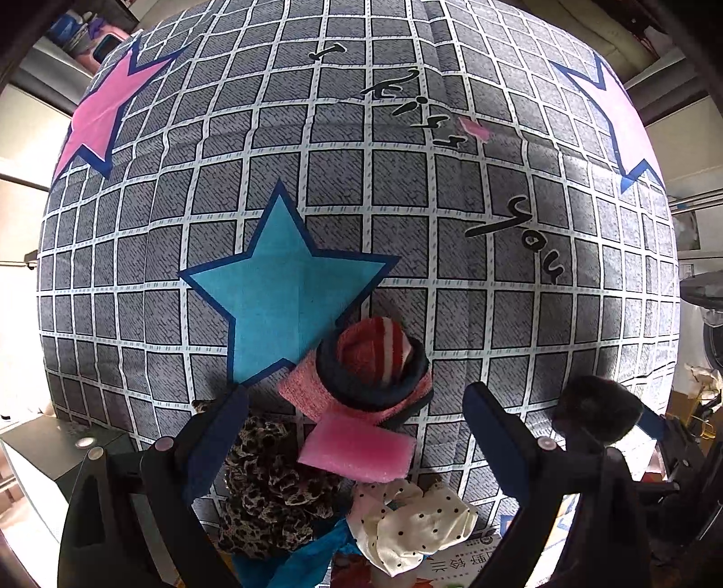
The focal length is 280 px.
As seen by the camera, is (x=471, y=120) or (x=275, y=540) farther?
(x=471, y=120)

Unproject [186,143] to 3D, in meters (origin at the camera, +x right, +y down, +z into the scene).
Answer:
(-0.124, -0.121, 0.150)

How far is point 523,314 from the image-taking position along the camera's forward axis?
15.9 cm

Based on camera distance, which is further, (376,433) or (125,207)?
(125,207)

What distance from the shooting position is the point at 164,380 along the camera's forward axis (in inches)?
6.23

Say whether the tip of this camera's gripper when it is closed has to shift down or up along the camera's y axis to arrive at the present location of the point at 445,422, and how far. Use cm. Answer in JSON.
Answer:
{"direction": "down", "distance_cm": 3.9}

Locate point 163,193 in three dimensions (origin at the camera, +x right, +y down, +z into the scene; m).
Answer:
(-0.136, -0.082, 0.151)

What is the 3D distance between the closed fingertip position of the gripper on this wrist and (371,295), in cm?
5.2

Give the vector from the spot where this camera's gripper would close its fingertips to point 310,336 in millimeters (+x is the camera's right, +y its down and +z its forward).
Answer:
(-25, -19, 30)

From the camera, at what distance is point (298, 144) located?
15.1cm

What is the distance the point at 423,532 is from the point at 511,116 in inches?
11.01

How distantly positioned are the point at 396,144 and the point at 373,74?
0.069m

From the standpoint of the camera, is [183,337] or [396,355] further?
[183,337]

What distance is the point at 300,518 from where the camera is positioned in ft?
0.405

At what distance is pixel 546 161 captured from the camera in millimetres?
151

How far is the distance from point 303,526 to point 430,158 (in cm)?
23.4

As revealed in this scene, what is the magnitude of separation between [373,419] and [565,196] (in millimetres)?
207

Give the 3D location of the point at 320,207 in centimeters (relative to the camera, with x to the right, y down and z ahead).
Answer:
(-2.0, -6.0, 15.6)

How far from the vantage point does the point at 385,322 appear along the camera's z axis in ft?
0.476

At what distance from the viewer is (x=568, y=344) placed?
0.160m

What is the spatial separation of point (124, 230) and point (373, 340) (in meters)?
0.201

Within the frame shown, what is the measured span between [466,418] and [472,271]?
3.61 inches

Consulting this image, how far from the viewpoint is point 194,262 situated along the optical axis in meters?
0.155

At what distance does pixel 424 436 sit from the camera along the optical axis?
0.164 m

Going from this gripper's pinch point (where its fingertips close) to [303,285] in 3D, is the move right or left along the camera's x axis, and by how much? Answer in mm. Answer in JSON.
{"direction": "left", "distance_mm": 29}
